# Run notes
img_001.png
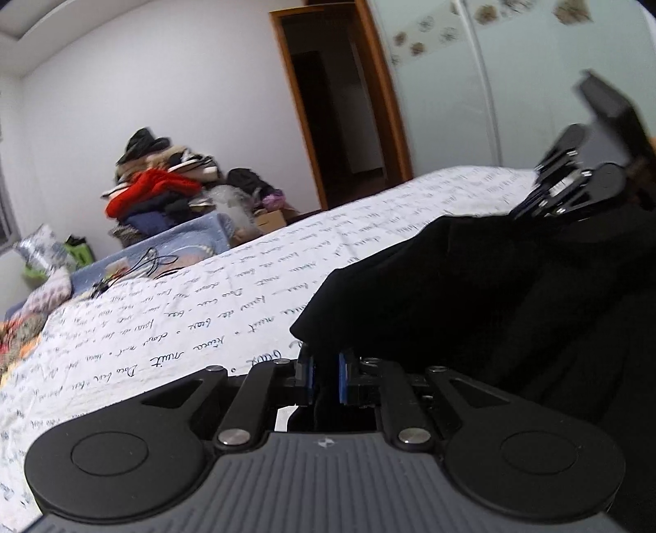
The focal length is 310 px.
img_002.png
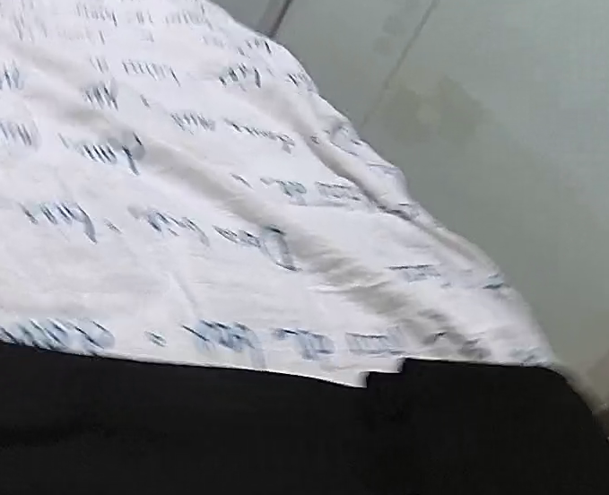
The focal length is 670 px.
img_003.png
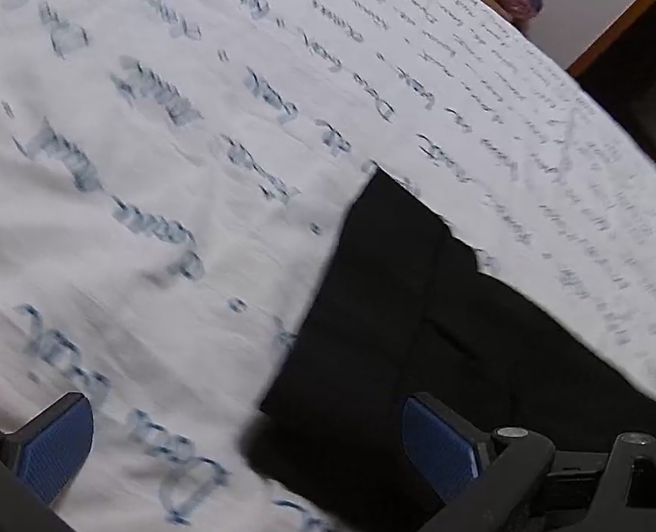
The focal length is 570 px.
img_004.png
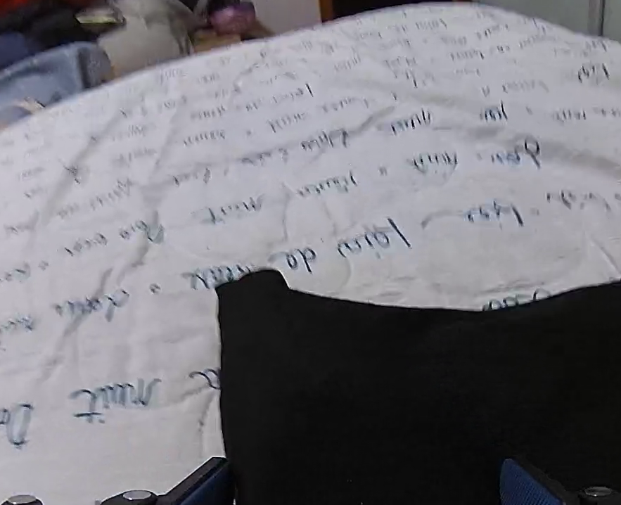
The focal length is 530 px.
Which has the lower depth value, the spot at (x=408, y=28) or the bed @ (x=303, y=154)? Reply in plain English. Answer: The bed @ (x=303, y=154), I think.
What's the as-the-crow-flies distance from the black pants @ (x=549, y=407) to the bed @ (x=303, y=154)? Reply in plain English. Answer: About 25.6 cm, straight-line.
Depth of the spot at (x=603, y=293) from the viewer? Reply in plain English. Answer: Around 18.2 cm.
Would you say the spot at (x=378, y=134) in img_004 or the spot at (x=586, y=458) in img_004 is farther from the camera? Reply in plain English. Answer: It would be the spot at (x=378, y=134) in img_004.
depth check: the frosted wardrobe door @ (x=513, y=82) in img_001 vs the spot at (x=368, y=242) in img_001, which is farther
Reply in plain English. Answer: My answer is the frosted wardrobe door @ (x=513, y=82) in img_001.
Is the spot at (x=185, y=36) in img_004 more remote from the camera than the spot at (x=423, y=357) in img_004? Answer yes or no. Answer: Yes
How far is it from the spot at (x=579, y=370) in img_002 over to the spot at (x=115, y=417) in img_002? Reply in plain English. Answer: I'd say 54.0 cm.
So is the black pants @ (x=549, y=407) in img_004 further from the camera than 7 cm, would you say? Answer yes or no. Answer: Yes
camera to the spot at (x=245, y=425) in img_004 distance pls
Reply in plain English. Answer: Depth: 15.5 cm.
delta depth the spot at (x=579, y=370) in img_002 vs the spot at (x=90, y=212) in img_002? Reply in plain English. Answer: About 33.3 cm.
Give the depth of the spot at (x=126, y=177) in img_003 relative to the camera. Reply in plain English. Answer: Depth: 20.2 cm.
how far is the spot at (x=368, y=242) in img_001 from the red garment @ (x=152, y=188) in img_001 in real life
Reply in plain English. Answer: Around 182.8 cm.
